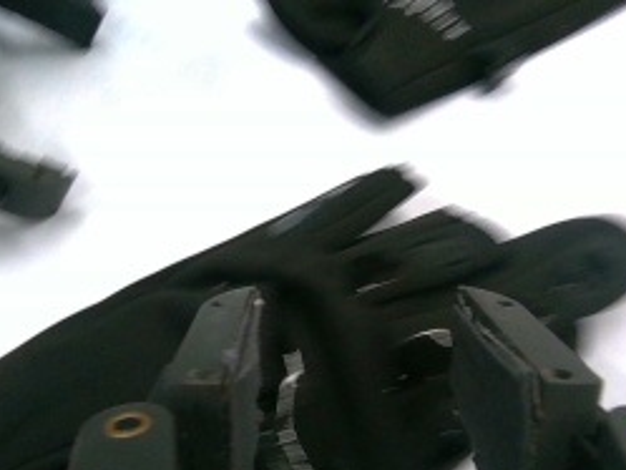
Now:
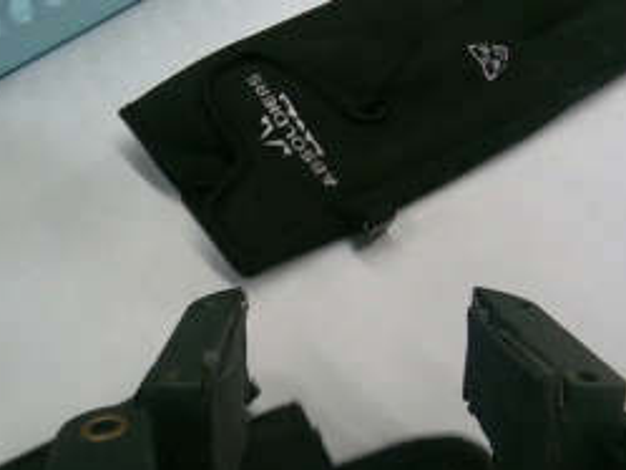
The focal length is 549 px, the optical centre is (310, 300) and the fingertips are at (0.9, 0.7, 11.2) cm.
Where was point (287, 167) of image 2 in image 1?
[412, 24]
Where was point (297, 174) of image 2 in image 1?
[420, 31]
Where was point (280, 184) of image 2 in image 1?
[408, 37]
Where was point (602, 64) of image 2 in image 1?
out of view
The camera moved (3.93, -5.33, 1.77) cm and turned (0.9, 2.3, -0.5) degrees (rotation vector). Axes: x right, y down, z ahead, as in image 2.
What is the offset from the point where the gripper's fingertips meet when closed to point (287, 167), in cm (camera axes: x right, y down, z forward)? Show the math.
Match in image 1: (412, 24)
Lens distortion: small
Without the rotation = (412, 24) rotated by (-0.9, -2.3, 0.5) degrees = (391, 37)
Parallax in y = 37 - 167 = -130 px
Pixels from centre = 37 - 300 = -263 px
Depth = (focal length × move down - pixels from centre × move ahead) / parallax = (549 × (-5.33) - (-263) × 1.77) / (-130) = (-2926.17 - (-465.51)) / (-130) = -2460.66 / (-130) = 18.9 cm
Right of the camera = (x - centre x) × depth / focal length = (287 - 310) × 18.9 / 549 = -0.8 cm
Down from the camera = (y - centre y) × depth / focal length = (167 - 300) × 18.9 / 549 = -4.6 cm
Offset = (right, down, depth) - fingertips = (-0.8, -4.6, 18.9) - (0.9, 0.7, 11.2) = (-1.7, -5.3, 7.7) cm
Would the fingertips close on that exact spot? no
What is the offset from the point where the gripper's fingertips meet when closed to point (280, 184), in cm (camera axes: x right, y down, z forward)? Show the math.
Match in image 1: (408, 37)
Lens distortion: small
Without the rotation = (408, 37) rotated by (-0.9, -2.3, 0.5) degrees = (387, 50)
Parallax in y = 50 - 184 = -134 px
Pixels from centre = 50 - 300 = -250 px
Depth = (focal length × move down - pixels from centre × move ahead) / parallax = (549 × (-5.33) - (-250) × 1.77) / (-134) = (-2926.17 - (-442.5)) / (-134) = -2483.67 / (-134) = 18.5 cm
Right of the camera = (x - centre x) × depth / focal length = (280 - 310) × 18.5 / 549 = -1.0 cm
Down from the camera = (y - centre y) × depth / focal length = (184 - 300) × 18.5 / 549 = -3.9 cm
Offset = (right, down, depth) - fingertips = (-1.0, -3.9, 18.5) - (0.9, 0.7, 11.2) = (-1.9, -4.6, 7.3) cm
Would the fingertips close on that exact spot? no
